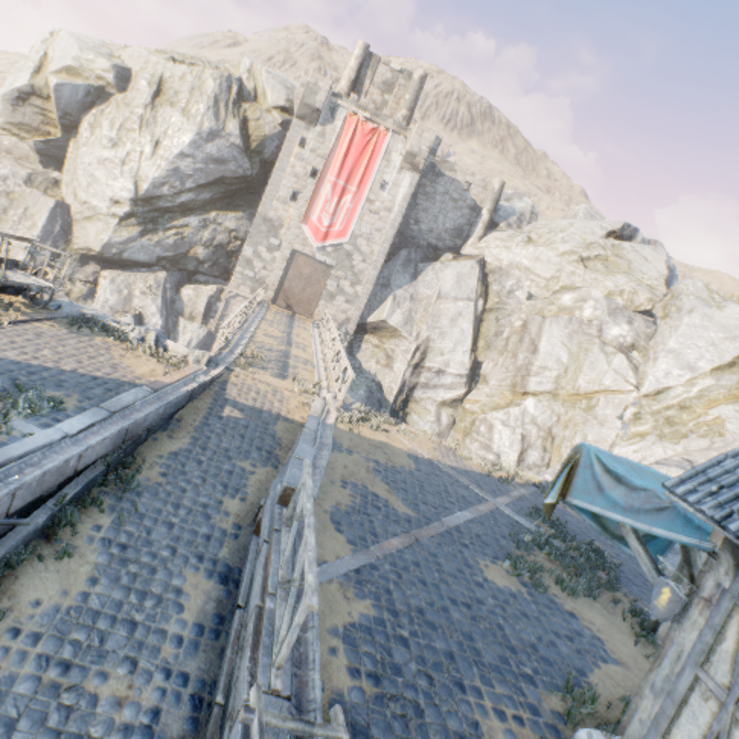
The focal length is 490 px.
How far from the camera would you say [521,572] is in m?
10.1

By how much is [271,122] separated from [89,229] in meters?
13.9

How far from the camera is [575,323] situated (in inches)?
1160

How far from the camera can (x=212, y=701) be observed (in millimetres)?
6885

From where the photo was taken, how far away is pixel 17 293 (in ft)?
43.9

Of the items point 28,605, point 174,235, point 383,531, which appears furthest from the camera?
point 174,235

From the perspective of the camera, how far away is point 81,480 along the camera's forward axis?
8616 mm

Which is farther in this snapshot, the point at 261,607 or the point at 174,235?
the point at 174,235

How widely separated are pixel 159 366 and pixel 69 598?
267 inches

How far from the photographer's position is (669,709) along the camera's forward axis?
582 cm

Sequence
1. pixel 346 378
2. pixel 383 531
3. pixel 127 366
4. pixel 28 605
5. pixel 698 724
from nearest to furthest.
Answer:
pixel 698 724 < pixel 28 605 < pixel 383 531 < pixel 127 366 < pixel 346 378

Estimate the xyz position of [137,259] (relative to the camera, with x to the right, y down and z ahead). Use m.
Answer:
(-14.96, -7.19, 30.43)

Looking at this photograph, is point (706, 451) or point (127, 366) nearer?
point (127, 366)

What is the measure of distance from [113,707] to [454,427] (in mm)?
26586

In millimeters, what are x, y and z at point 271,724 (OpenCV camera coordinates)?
(-926, 3300, 4913)

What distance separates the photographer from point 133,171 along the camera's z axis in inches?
1144

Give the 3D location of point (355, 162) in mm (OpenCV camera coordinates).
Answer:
(-907, -13741, 30860)

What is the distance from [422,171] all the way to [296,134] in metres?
8.68

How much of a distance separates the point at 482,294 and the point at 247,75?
2281 cm

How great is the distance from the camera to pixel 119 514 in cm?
856

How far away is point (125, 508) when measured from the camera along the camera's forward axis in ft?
29.3

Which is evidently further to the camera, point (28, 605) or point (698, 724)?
point (28, 605)

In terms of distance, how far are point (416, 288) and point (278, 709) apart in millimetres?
31297
